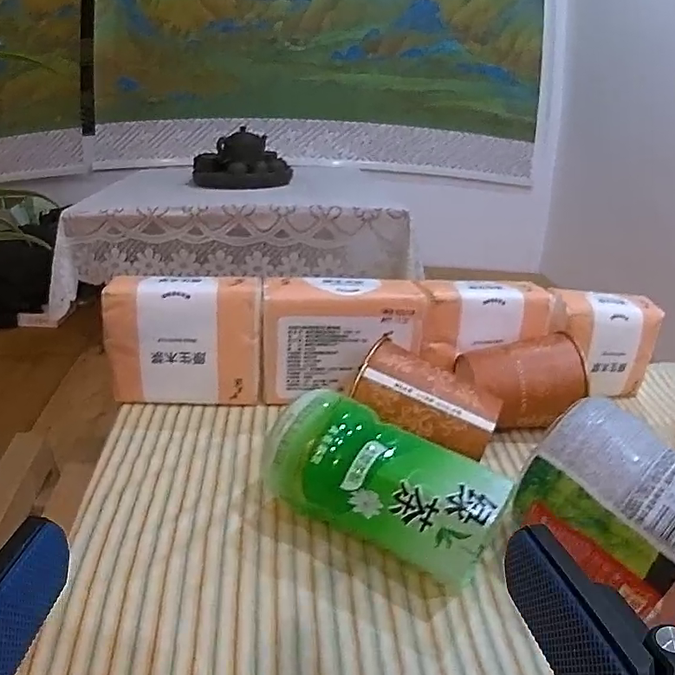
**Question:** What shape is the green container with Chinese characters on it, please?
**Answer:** Roughly cylindrical

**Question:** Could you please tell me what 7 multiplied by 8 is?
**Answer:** It is 56

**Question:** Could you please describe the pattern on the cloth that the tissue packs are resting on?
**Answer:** The cloth has a pattern of stripes.

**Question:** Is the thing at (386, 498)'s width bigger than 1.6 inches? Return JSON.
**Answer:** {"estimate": true}

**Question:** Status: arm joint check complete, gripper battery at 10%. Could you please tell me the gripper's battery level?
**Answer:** The gripper's battery level is 10%.

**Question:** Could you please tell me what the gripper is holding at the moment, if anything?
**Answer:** Nothing, it appears empty

